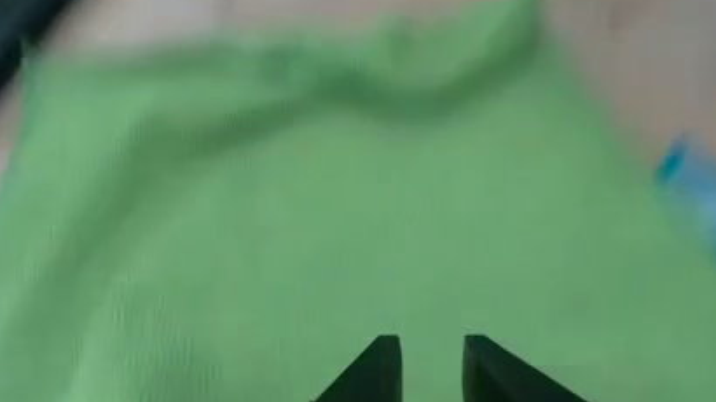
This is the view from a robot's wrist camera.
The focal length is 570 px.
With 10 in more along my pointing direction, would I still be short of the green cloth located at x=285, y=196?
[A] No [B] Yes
A

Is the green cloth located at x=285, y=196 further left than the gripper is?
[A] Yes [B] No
A

